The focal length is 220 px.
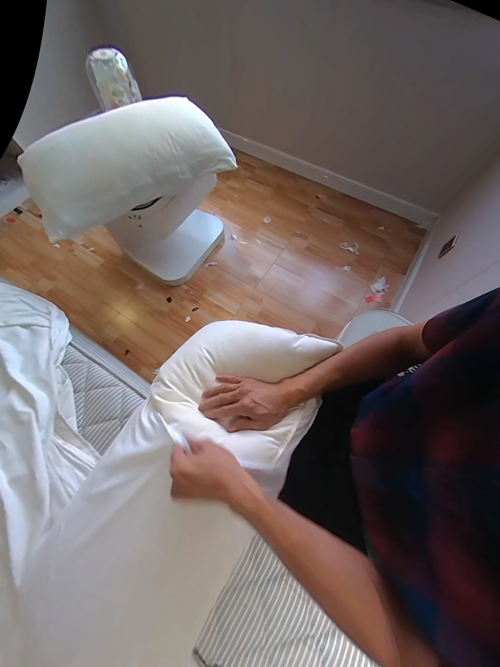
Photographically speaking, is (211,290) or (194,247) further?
(194,247)

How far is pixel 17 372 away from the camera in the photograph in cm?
65.2

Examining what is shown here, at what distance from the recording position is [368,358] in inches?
15.52

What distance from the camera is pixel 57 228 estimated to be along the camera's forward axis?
0.791m

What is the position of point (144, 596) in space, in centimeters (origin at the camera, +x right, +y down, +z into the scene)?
(-17.5, 43.5, 36.1)

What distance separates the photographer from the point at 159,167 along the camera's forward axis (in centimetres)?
82.1

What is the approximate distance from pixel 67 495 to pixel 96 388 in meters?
0.269

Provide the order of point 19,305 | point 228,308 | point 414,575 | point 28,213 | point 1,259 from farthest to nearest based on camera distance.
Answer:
point 28,213 → point 1,259 → point 228,308 → point 19,305 → point 414,575

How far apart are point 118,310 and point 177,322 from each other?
39.1 centimetres

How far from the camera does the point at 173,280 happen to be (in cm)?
143.4

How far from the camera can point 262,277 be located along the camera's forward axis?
1457mm

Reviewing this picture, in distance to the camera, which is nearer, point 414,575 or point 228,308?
point 414,575

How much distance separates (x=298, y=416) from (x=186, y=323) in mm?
1048

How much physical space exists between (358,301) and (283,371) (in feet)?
3.764

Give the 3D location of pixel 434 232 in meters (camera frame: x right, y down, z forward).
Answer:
(1.000, -0.545, 1.184)

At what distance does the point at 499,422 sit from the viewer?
23.4 centimetres

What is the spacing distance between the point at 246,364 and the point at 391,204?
198.9 cm

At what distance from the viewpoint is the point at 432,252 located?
1.165 metres

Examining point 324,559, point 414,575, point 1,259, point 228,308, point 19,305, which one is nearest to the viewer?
point 414,575

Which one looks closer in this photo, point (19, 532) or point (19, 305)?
point (19, 532)

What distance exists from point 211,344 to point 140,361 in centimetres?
94.5

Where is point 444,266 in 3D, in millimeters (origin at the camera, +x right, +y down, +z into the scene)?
(966, -332, 1084)

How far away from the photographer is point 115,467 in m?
0.400
